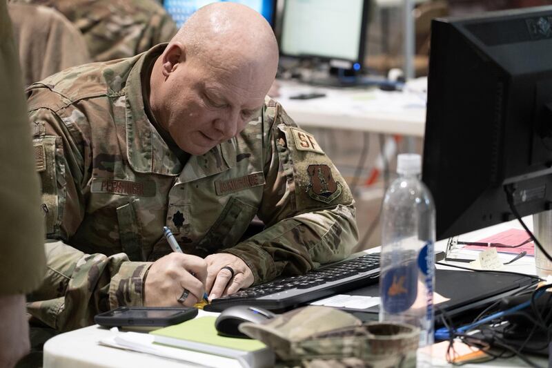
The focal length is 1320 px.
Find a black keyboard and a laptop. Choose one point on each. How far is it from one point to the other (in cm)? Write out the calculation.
Black keyboard: pixel (306, 286), depth ≈ 214.1 cm
Laptop: pixel (455, 293), depth ≈ 205.9 cm
Difference in the image plane ≈ 23.1 cm
Depth difference = 214.1 − 205.9 = 8.2 cm
Total distance = √(difference in the image plane² + depth difference²) = √(23.1² + 8.2²) = 24.5 cm
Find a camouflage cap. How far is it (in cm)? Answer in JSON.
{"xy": [336, 339], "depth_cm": 169.5}
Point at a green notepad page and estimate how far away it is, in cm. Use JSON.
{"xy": [206, 335], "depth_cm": 188.7}
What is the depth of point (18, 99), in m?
1.59
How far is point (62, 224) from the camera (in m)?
2.26
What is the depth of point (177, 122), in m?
2.35
